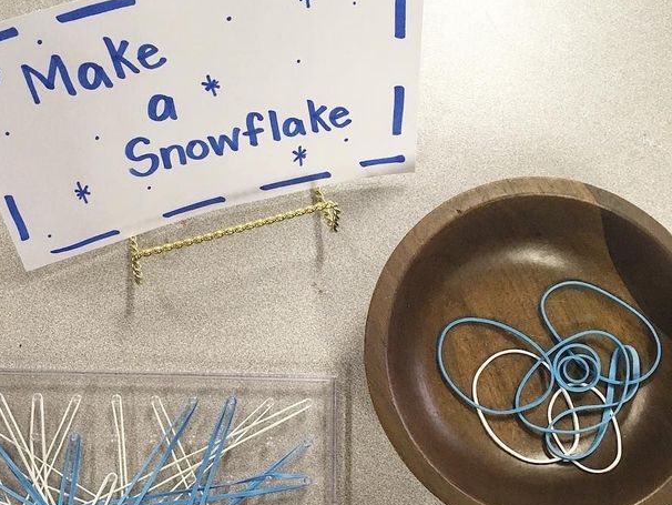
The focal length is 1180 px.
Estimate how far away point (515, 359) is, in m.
0.569
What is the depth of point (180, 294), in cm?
58.7
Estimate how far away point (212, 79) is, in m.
0.499
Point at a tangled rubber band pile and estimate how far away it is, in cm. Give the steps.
Location: (566, 384)
Opposite edges: (448, 384), (657, 369)
Apparent size = √((657 − 448)² + (384 − 369)²) = 210 px
Physical size ≈ 10.0 cm
Depth = focal length × physical size ÷ apparent size = 1180 × 10.0 ÷ 210 = 56.2 cm
